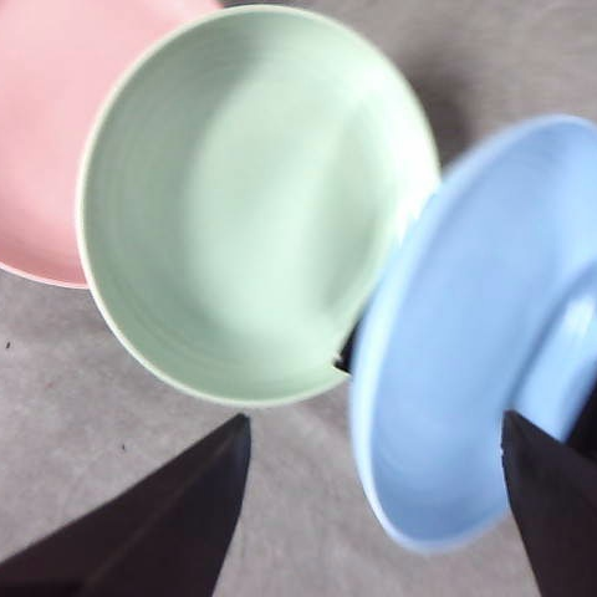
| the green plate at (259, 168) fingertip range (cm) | 20.7 |
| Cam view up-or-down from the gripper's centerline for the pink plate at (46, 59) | up |
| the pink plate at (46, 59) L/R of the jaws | left |
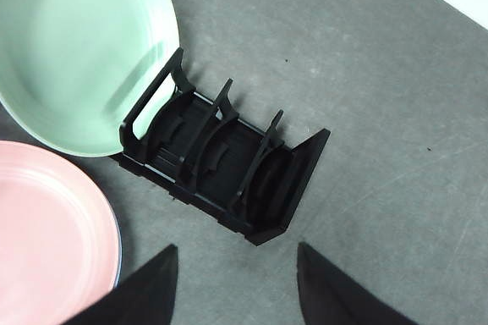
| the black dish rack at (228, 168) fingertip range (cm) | 29.4 |
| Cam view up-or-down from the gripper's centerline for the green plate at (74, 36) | up |
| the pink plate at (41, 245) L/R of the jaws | left |
